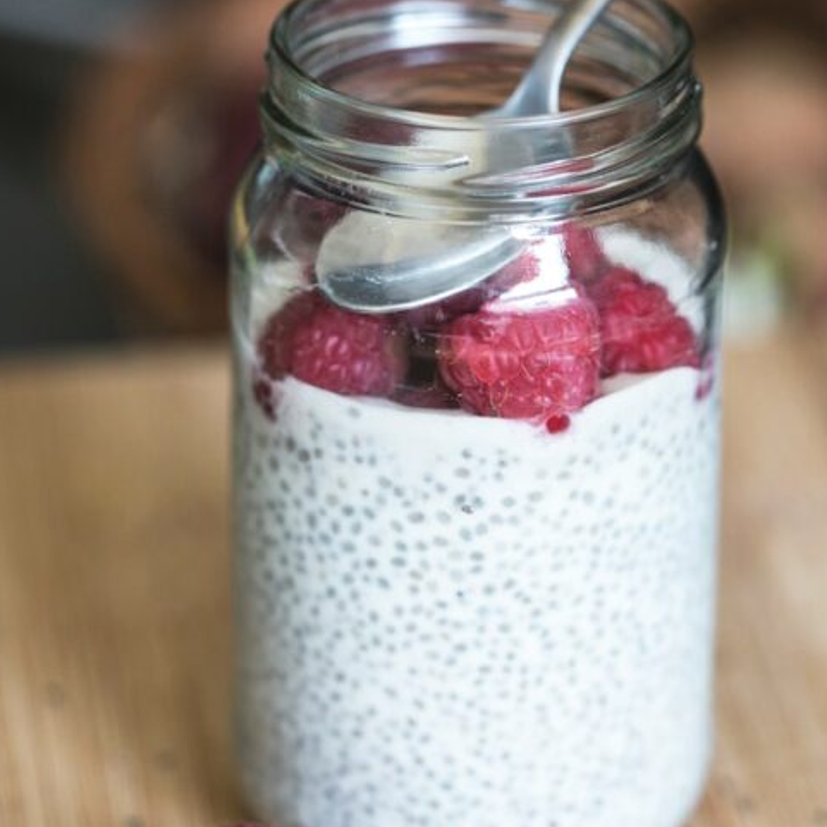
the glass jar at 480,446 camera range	43 centimeters
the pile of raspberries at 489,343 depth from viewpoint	42 centimeters
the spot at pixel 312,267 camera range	43 centimeters
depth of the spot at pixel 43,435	57 centimeters
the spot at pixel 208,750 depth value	49 centimeters
